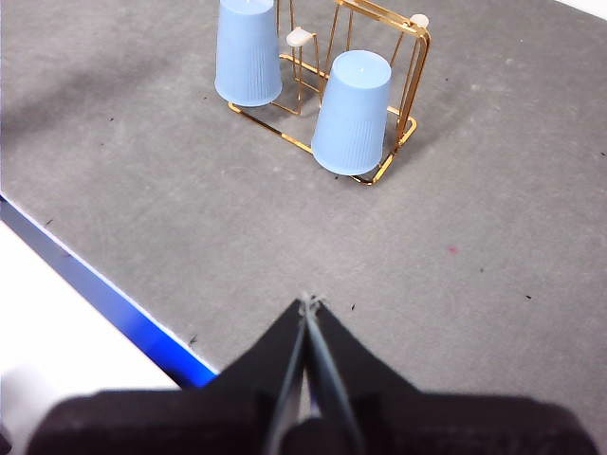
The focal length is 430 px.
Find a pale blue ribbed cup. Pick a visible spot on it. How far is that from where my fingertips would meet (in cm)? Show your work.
Where the fingertips would meet: at (314, 328), depth ≈ 12.3 cm
Pale blue ribbed cup: at (248, 65), depth ≈ 46.3 cm
Ahead = object depth - fingertip depth = 46.3 - 12.3 = 34.0 cm
Right of the fingertips ≈ -6.9 cm
Down from the fingertips ≈ -20.3 cm
Straight-line distance = sqrt(ahead^2 + right^2 + down^2) = sqrt(34.0^2 + (-6.9)^2 + (-20.3)^2) = 40.2 cm
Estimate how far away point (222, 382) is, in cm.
8.1
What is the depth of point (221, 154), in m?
0.529
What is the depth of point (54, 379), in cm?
39.4
